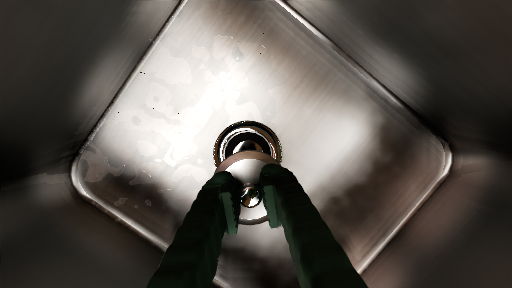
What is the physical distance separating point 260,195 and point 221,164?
0.143 feet

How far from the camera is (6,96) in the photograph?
0.199 meters

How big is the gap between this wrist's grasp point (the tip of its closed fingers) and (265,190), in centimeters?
3.9

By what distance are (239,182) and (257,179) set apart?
0.051 feet

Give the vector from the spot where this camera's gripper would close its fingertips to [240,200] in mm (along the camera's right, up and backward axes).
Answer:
(-7, -4, 8)

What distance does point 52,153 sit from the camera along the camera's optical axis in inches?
12.17

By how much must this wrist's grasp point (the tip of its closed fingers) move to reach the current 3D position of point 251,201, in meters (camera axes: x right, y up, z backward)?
(0.001, -0.005, 0.008)

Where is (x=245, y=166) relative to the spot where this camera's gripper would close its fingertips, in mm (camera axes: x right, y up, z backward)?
(-4, 21, -7)

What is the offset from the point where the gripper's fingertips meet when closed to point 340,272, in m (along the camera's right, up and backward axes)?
(0.034, -0.004, 0.133)

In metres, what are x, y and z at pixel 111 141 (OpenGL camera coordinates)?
(-0.186, 0.003, -0.361)

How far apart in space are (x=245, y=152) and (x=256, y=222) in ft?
0.209

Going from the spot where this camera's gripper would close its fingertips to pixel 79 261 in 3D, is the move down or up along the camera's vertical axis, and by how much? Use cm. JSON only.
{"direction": "down", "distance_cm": 8.3}

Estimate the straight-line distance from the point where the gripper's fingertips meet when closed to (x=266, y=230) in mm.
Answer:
181

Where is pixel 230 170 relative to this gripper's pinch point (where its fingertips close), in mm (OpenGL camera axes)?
(-17, 18, -7)

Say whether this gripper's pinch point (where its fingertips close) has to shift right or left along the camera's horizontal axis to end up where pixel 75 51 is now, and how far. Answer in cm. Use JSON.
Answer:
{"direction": "left", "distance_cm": 14.4}

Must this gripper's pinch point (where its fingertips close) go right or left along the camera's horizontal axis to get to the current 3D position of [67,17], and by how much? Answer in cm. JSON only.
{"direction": "left", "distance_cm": 13.0}

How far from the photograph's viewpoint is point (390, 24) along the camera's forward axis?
0.240 m

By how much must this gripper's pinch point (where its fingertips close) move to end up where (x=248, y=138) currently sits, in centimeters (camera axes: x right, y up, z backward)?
(-0.5, 4.8, -13.7)

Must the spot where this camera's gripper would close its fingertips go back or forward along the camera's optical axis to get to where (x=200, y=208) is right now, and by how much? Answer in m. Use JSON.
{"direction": "back", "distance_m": 0.053}

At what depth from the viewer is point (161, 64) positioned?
34.7cm
